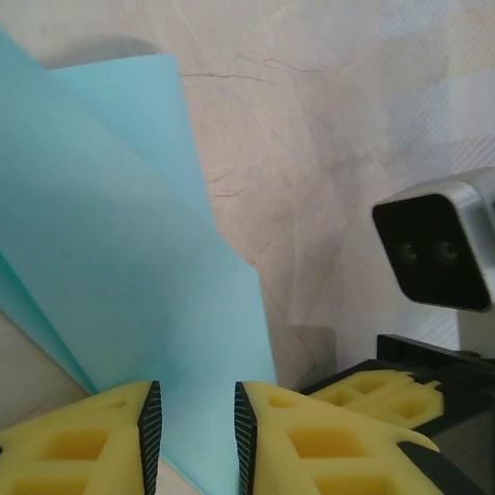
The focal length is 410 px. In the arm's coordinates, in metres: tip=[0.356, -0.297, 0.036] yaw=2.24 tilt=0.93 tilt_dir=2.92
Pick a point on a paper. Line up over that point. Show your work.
Paper: pixel (107, 237)
Going straight down, the gripper lands at: (151, 389)
Error right in the picture ≈ -0.014 m
Error up in the picture ≈ 0.038 m
Picture right, in the arm's axes = (cos(yaw), sin(yaw)) = (cos(2.24), sin(2.24)) = (-0.620, 0.784)
Picture up, in the arm's axes = (-sin(yaw), cos(yaw)) = (-0.784, -0.620)
Move = error right * picture right + error up * picture up = -0.014 * (-0.620, 0.784) + 0.038 * (-0.784, -0.620) = (-0.021, -0.035) m
Target = tip + move = (0.356, -0.297) + (-0.021, -0.035) = (0.335, -0.332) m
Distance to move = sqrt((-0.021)^2 + (-0.035)^2) = 0.041 m
Already lined up (within 0.02 m)? 0.041 >= 0.02, so no
